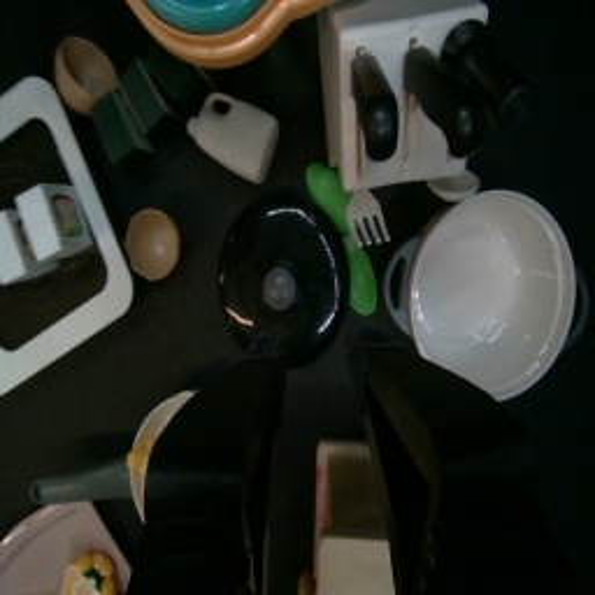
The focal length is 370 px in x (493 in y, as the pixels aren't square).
the black lid seen at x=284, y=280 observed depth - 29.2 centimetres
closer: the spot at pixel x=84, y=526 or the spot at pixel x=235, y=414 - the spot at pixel x=235, y=414
distance camera to the spot at pixel x=224, y=91 - 29.6 centimetres
the spot at pixel x=254, y=296 depth (from camera) - 31.1 centimetres
the spot at pixel x=235, y=414 distance from the black lid seen at x=284, y=280 - 20.8 centimetres
